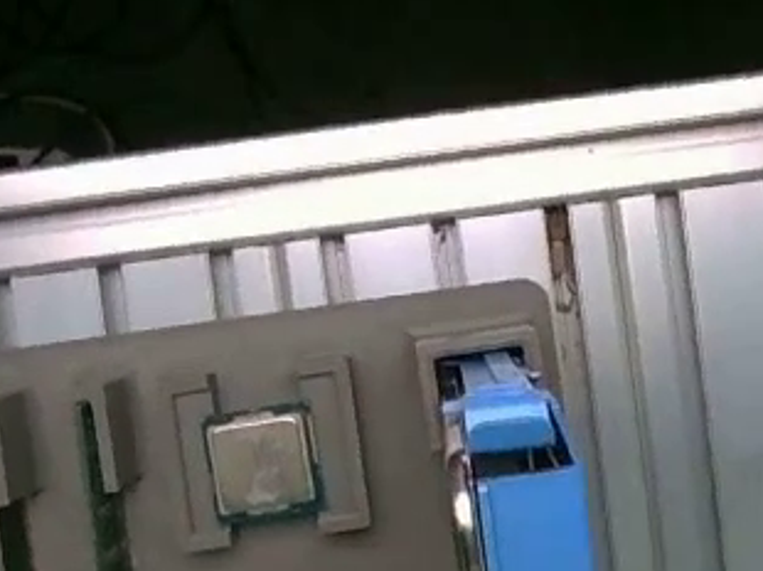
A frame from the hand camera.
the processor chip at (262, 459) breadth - 33 mm
